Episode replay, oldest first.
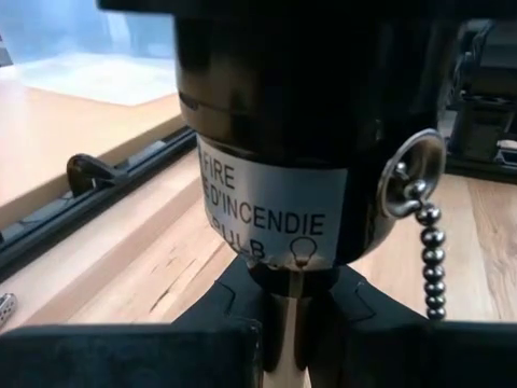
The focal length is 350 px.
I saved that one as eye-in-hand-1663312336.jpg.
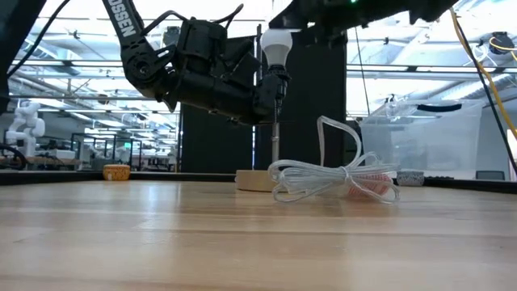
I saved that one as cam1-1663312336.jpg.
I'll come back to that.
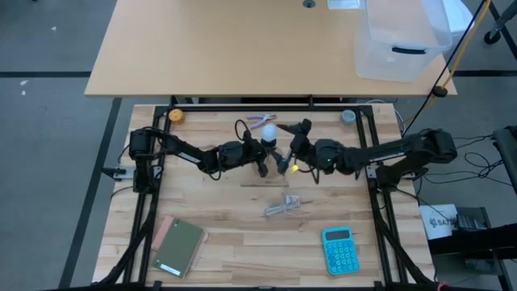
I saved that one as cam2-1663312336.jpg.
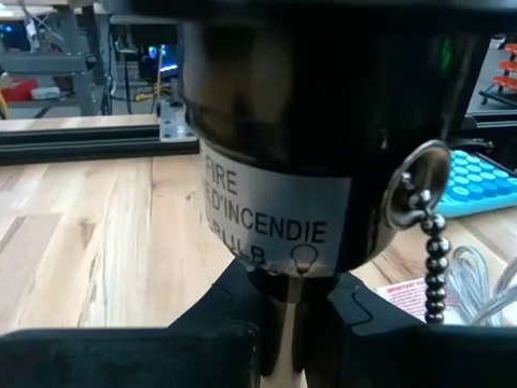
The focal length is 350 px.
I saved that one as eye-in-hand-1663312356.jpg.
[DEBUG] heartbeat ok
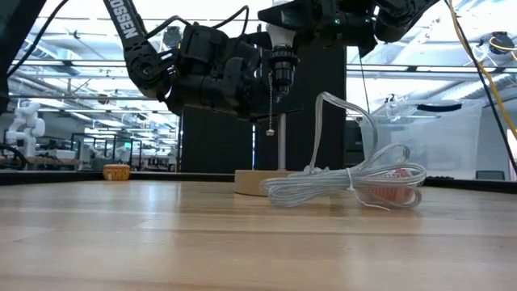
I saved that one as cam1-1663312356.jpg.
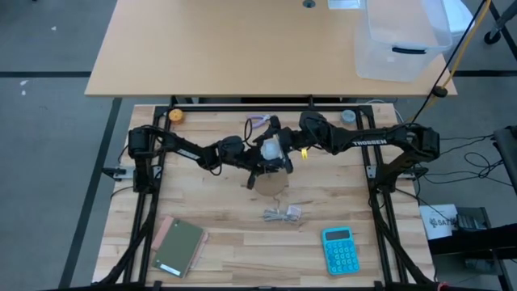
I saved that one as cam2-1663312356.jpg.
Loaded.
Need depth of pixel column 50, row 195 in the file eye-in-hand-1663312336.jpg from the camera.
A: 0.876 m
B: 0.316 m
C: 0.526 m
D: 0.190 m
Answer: B
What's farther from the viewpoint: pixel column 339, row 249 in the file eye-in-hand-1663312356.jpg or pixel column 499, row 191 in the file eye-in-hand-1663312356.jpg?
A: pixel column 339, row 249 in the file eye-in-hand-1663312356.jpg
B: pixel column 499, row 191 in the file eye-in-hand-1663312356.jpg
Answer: B
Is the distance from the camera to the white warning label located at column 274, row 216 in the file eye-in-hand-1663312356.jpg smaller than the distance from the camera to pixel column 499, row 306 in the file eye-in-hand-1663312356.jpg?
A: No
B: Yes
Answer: B
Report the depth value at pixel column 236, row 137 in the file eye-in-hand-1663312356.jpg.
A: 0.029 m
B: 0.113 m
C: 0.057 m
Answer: C
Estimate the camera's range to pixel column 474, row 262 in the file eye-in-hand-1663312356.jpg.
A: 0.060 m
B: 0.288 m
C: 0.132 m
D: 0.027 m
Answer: B
